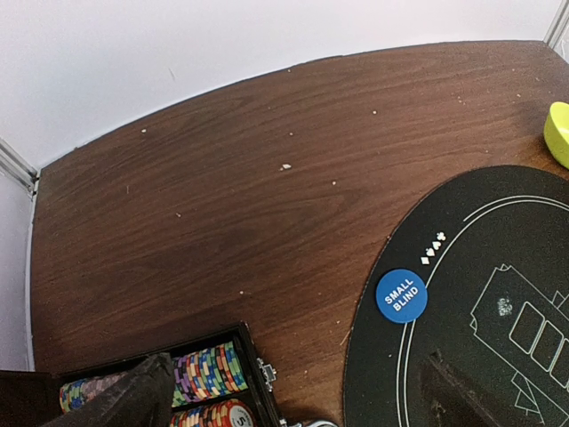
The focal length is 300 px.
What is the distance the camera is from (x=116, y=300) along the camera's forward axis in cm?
26.4

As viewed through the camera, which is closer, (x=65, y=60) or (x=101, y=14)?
(x=101, y=14)

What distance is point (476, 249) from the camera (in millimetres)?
263

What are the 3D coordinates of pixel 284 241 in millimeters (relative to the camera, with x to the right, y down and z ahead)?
(-8, 18, 283)

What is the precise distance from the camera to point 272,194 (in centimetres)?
30.7

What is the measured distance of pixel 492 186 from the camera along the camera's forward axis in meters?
0.293

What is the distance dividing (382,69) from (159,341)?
0.450 meters

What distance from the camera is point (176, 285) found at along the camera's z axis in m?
0.270

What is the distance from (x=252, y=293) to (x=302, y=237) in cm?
7.1

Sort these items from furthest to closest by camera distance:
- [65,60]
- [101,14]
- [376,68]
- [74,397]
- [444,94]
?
1. [376,68]
2. [444,94]
3. [65,60]
4. [101,14]
5. [74,397]

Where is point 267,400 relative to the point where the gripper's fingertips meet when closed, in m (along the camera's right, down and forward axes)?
(-0.020, 0.079, 0.099)

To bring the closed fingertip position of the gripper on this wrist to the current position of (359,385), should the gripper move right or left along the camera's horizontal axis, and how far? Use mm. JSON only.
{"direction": "right", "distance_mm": 54}

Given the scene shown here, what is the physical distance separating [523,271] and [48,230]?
57.3 centimetres

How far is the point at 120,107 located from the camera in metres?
0.369

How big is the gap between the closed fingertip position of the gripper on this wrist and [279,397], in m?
0.158

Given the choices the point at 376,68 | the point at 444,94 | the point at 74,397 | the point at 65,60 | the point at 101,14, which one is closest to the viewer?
the point at 74,397

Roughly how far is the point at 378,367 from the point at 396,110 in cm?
30.2

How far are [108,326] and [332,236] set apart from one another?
24.6 cm

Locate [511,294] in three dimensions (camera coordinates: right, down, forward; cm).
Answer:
(21.9, 7.2, 23.9)

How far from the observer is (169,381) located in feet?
0.298

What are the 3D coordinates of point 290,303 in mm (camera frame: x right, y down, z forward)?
(-2, 71, 257)

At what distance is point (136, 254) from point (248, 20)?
32.5cm

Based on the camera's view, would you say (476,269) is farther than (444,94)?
No

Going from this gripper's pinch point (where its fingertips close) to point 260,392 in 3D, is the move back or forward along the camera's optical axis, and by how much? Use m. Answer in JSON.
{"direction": "forward", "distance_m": 0.102}

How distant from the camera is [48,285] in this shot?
27.4 centimetres

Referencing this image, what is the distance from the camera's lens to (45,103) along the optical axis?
30.4 cm

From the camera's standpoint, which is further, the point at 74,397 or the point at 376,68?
the point at 376,68
